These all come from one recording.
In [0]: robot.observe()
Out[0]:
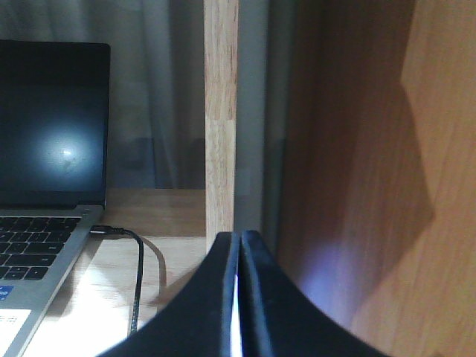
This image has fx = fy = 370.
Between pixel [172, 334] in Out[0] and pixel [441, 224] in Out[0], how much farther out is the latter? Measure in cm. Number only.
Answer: 23.0
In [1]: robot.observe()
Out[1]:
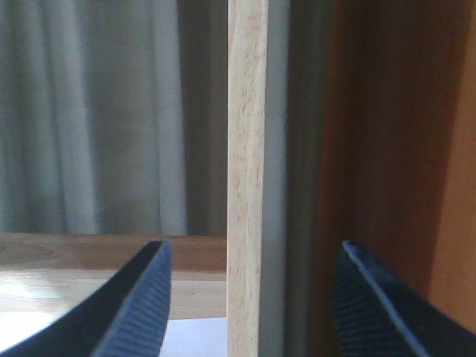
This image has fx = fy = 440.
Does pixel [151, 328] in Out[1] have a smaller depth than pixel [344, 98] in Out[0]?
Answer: Yes
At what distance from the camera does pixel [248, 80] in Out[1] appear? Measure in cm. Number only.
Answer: 16.9
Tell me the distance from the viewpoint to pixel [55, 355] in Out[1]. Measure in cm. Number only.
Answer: 7.2
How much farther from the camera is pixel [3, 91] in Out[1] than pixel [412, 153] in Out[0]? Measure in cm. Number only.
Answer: 25.3
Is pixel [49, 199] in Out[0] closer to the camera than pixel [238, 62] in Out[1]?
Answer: No
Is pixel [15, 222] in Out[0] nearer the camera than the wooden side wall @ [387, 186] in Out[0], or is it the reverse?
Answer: wooden side wall @ [387, 186] in Out[0]
